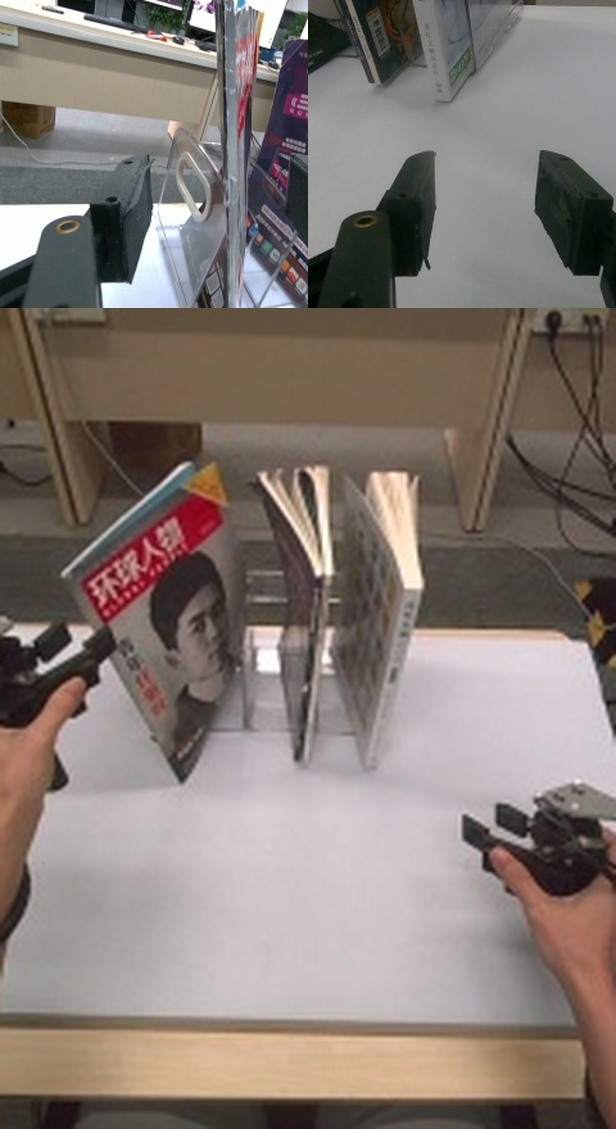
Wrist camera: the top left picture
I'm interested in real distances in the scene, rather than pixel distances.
distance from point (22, 91) to point (110, 108)? Roughly is fine. Tell me briefly. Answer: The distance separating point (22, 91) and point (110, 108) is roughly 41 cm.
Please compare point (22, 91) and point (157, 216) and say which is nearer to the camera. Answer in a sentence. Answer: Looking at point (22, 91) and point (157, 216), what sits nearer the lens is point (157, 216).
Does point (171, 73) lie beyond 80 cm of the camera? Return a boolean. Answer: true
What's the distance from my viewpoint to point (195, 53)? Roughly is fine. Answer in a sentence. Answer: In this image, the depth of point (195, 53) is roughly 145 cm.
